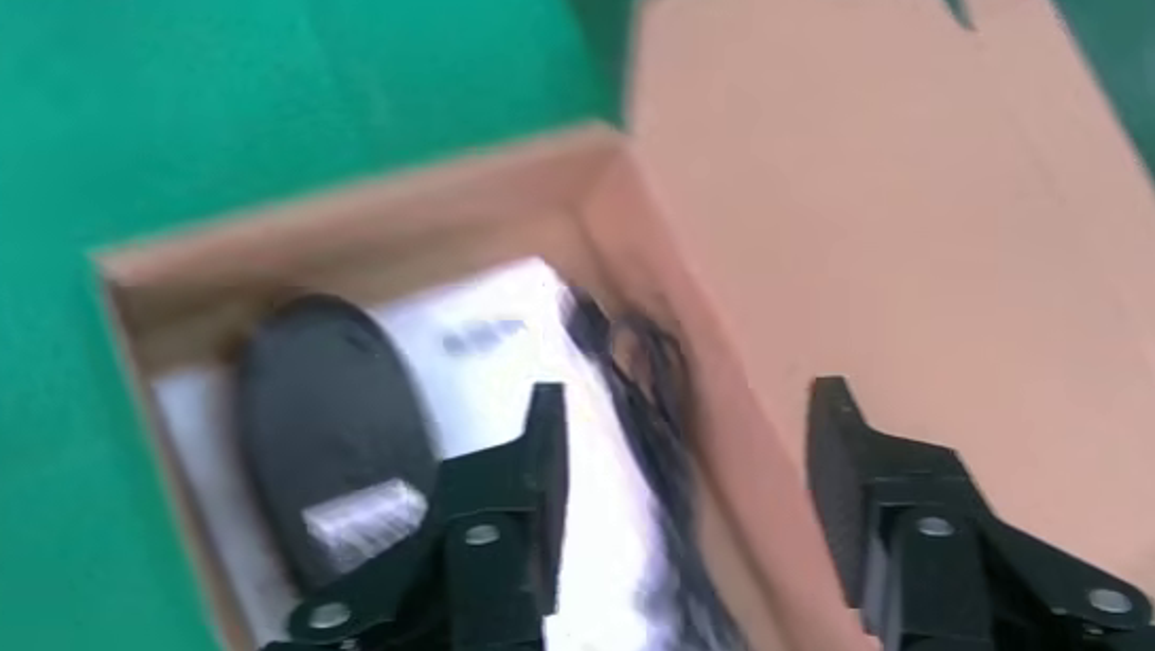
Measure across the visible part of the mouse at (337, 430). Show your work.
Real size ≈ 5.7 cm
Opposite edges: (247, 473), (418, 393)
Apparent size = sqrt((418 - 247)^2 + (473 - 393)^2) = 189 px
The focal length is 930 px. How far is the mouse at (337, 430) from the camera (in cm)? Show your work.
Distance from the camera = focal length * real size / apparent size = 930 * 5.7 / 189 = 28.0 cm
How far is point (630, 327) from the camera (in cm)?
35.0
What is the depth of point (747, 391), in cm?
32.4
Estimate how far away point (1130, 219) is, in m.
0.40
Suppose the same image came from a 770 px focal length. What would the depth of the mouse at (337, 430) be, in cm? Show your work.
Distance from the camera = focal length * real size / apparent size = 770 * 5.7 / 189 = 23.2 cm
